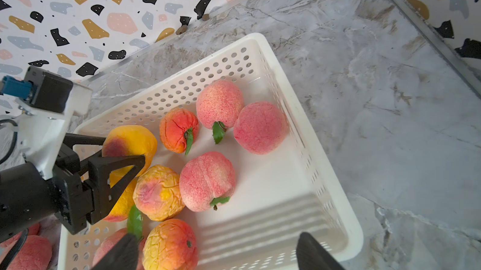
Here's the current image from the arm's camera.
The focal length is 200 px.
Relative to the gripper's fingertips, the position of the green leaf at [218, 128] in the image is higher.
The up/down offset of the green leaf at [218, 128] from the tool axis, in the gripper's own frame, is 47 millimeters down.
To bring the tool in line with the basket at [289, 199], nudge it right.
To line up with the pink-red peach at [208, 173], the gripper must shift left.
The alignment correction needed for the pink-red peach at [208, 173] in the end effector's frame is 12 millimeters to the left and 68 millimeters down.
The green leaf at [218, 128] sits 213 millimeters from the gripper's fingertips.
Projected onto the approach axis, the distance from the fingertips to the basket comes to 135 millimeters.
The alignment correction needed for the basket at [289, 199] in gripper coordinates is 91 millimeters to the right and 106 millimeters down.
